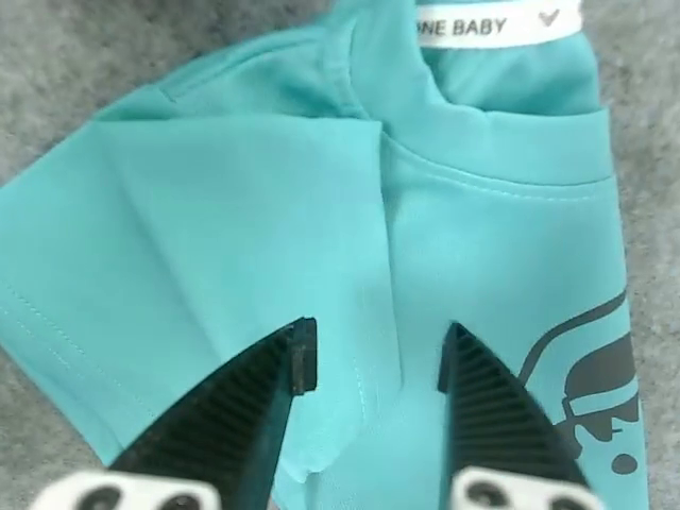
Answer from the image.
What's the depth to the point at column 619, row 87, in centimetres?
I'd say 14.8 cm.

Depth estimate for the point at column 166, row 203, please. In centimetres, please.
I'd estimate 14.2 cm.

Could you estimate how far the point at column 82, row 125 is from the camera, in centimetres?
Roughly 14.5 cm from the viewpoint.

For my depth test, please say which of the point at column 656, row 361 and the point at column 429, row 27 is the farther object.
I think the point at column 656, row 361.

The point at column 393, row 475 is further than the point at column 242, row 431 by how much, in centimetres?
Roughly 10.1 cm.

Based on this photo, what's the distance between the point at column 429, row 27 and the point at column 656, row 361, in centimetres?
Roughly 15.4 cm.

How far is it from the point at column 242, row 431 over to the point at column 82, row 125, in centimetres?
Best guess: 10.9 cm.

